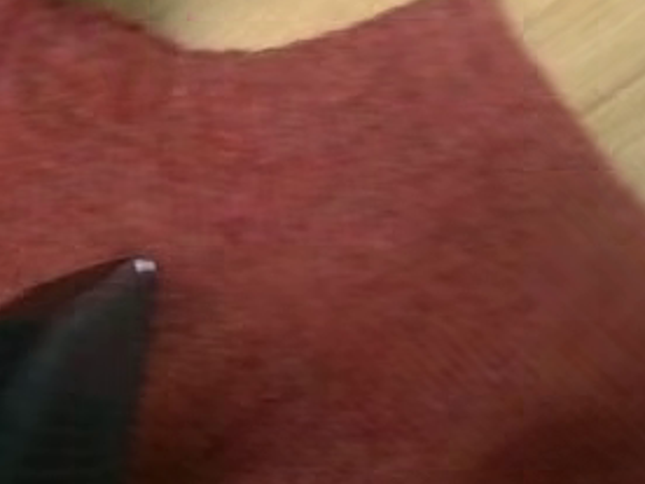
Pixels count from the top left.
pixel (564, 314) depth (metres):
0.095
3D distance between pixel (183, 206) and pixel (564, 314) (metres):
0.044
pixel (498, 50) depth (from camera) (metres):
0.118
